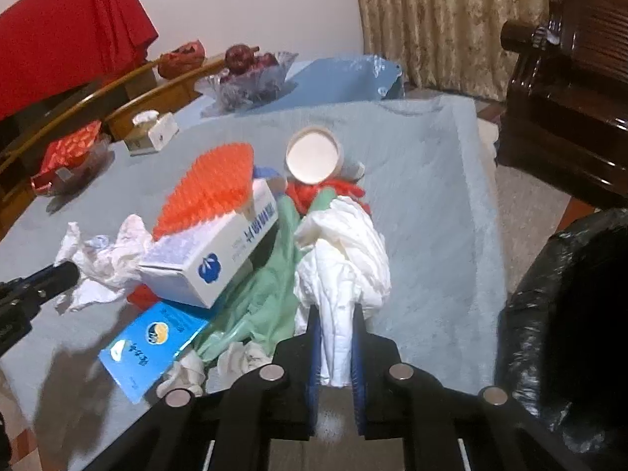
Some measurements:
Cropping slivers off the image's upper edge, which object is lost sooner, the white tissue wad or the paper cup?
The paper cup.

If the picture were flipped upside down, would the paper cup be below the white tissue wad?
Yes.

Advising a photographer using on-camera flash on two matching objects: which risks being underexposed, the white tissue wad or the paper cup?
The paper cup.

